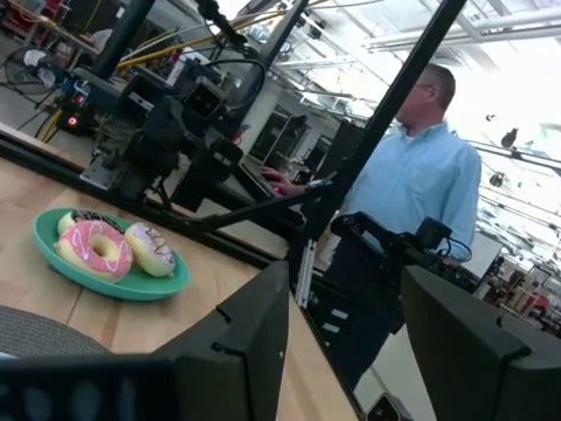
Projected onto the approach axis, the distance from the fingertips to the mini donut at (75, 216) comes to 29 centimetres.
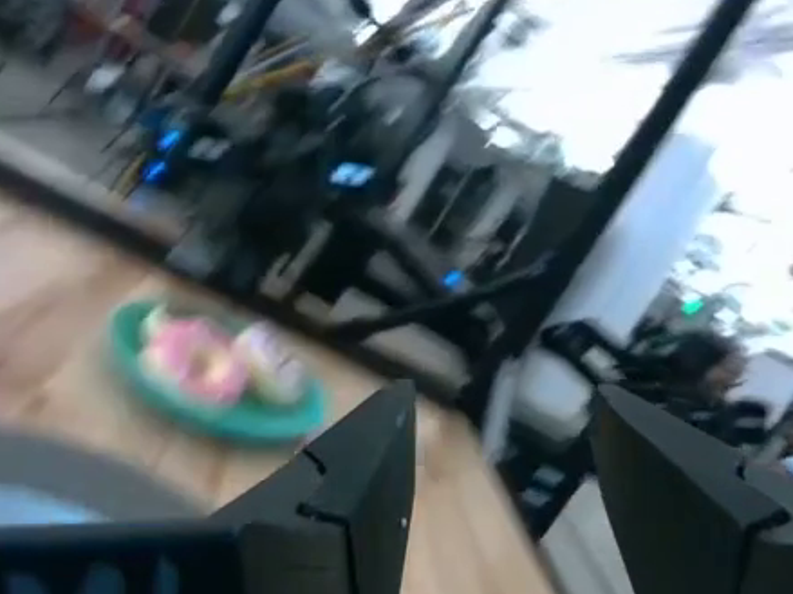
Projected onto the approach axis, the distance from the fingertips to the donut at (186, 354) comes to 26 centimetres.
